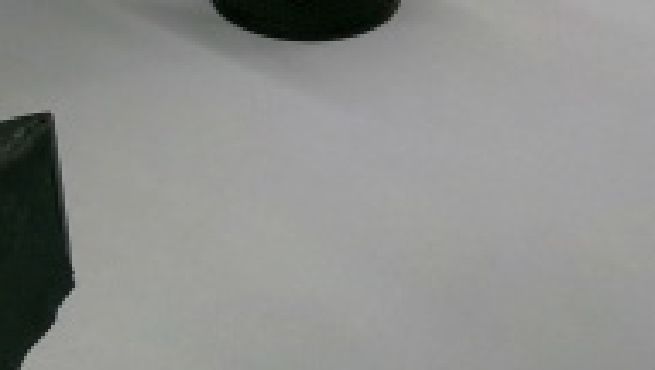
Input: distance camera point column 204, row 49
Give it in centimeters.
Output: Around 28.4cm.
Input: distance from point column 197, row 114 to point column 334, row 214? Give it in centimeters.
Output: Around 6.5cm.
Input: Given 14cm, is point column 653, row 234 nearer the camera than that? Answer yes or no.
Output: No.
